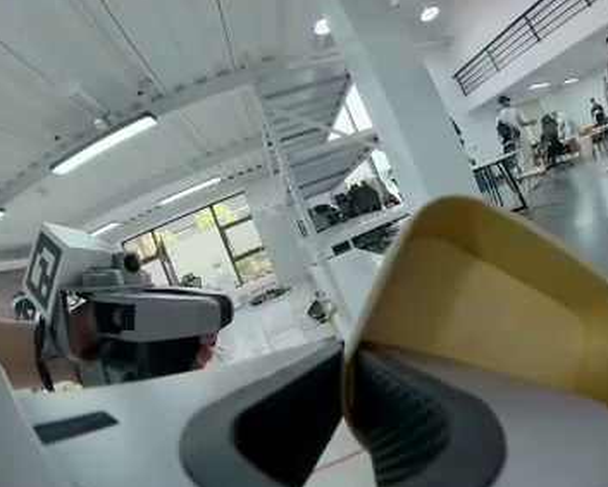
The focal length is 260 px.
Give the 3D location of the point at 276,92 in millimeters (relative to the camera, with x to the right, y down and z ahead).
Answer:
(-169, -806, 1264)

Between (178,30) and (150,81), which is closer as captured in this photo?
(178,30)

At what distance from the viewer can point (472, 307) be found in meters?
0.119

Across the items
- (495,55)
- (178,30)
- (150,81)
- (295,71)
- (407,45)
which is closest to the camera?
(407,45)

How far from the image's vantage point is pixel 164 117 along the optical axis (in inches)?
93.41

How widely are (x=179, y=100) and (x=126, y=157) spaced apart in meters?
1.451

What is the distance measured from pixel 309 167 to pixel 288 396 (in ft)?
4.821

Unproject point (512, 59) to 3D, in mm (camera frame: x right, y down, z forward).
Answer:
(4434, -3962, 3658)

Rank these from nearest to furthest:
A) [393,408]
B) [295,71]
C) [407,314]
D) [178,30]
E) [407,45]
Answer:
[393,408]
[407,314]
[407,45]
[295,71]
[178,30]

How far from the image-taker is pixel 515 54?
139.30 inches

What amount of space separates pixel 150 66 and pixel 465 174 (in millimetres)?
2517

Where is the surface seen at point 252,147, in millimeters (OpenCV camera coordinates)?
(-879, -1559, 4096)

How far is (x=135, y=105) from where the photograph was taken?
2.220 metres

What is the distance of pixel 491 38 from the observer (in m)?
3.755

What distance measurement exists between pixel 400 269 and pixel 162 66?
267.4 centimetres

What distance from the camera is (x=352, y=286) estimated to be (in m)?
1.772

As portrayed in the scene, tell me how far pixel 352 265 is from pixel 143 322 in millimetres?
2182

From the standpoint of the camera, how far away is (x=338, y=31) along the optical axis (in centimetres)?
95.1

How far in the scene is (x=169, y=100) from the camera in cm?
229.5

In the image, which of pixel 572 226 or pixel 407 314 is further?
pixel 572 226

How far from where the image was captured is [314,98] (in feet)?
4.818

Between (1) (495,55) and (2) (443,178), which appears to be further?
(1) (495,55)

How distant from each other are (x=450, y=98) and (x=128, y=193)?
7.041 metres
